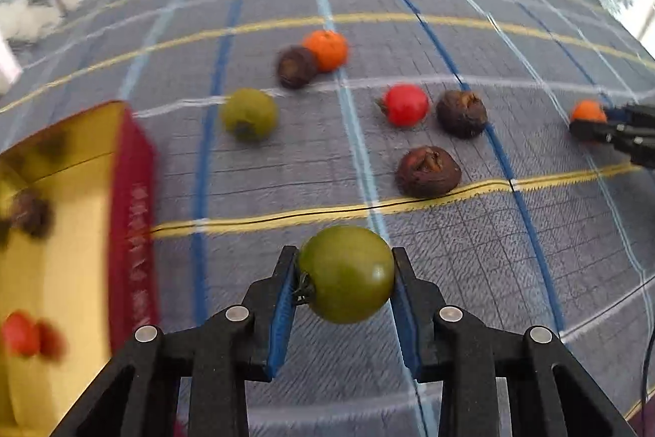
Set the gripper width for the green fruit at (347, 264): how wide is it?
A) 0.028 meters B) 0.017 meters
A) 0.028 meters
Find the depth of the red fruit at (406, 105).
A) 0.352 meters B) 0.198 meters
B) 0.198 meters
How far apart are the red fruit at (406, 105) and the green fruit at (347, 264) in real space, point to point?
A) 0.133 meters B) 0.074 meters
A) 0.133 meters
I'd like to know which is nearer the camera: the dark brown fruit at (428, 171) or the green fruit at (347, 264).
A) the dark brown fruit B) the green fruit
B) the green fruit
